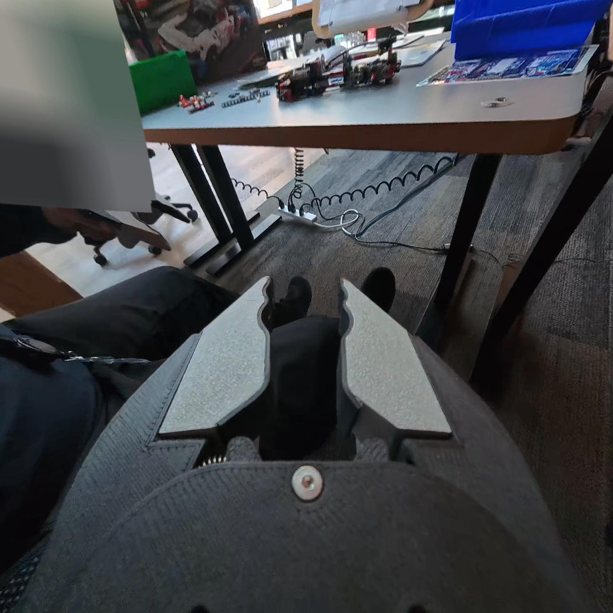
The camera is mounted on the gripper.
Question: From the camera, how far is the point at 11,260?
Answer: About 841 millimeters

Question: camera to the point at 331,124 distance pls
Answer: About 370 millimeters

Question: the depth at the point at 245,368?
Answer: About 80 millimeters

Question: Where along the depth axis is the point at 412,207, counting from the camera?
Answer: About 1373 millimeters

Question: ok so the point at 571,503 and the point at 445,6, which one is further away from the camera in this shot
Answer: The point at 445,6

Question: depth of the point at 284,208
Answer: About 1496 millimeters

